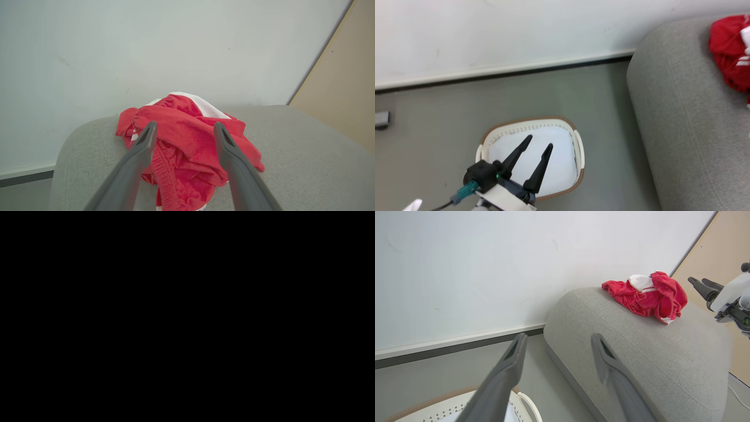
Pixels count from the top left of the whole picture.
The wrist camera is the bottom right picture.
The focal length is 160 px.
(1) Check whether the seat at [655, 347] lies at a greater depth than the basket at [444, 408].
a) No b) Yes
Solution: b)
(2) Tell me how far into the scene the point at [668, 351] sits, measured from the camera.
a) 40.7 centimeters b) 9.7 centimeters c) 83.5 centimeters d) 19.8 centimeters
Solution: a)
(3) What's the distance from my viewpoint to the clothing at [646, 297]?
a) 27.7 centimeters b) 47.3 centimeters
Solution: b)
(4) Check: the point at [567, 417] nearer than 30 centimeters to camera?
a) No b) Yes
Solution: a)
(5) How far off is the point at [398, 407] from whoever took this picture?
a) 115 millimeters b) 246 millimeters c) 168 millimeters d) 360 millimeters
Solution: d)
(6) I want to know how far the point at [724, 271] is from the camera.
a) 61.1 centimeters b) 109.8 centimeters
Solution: b)
